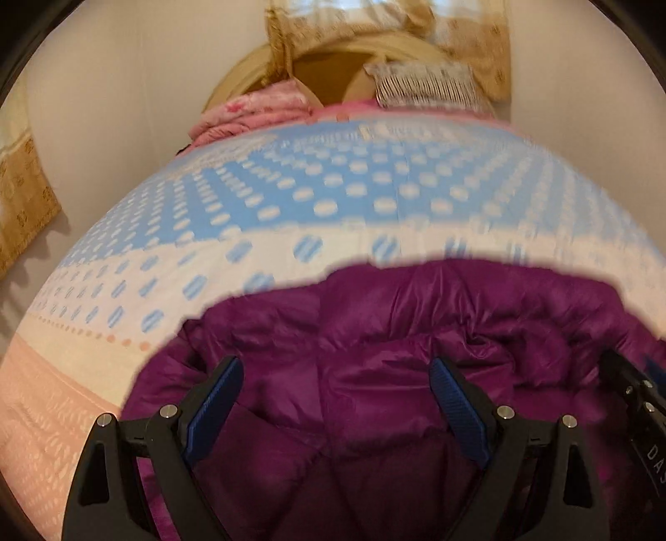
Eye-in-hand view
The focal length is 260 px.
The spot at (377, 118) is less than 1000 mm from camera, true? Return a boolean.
true
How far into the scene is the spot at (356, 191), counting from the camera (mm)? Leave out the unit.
314
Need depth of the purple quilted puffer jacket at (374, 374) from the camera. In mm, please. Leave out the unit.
113
